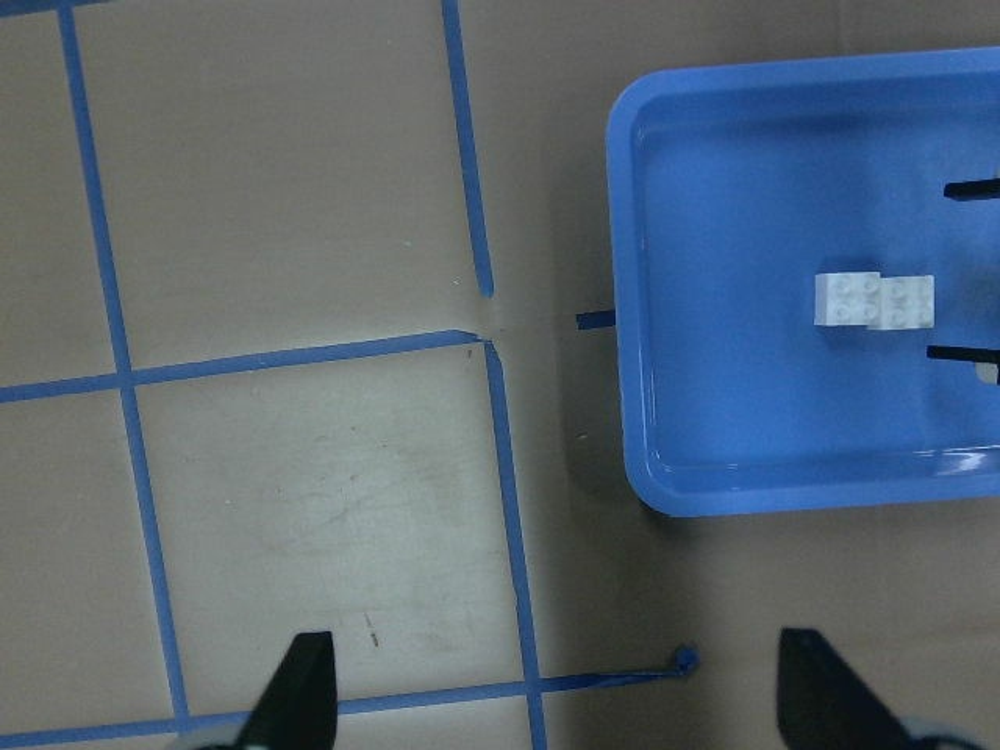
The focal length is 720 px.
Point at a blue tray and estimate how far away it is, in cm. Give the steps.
Pixel: (758, 178)
Opposite edges: (800, 61), (826, 504)
Apparent size = √((826 - 800)² + (504 - 61)²) = 444 px
Physical size ≈ 26.4 cm
Distance = focal length × physical size / apparent size = 720 × 26.4 / 444 = 42.8 cm
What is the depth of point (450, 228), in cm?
46.3
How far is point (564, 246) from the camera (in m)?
0.46
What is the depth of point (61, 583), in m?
0.49
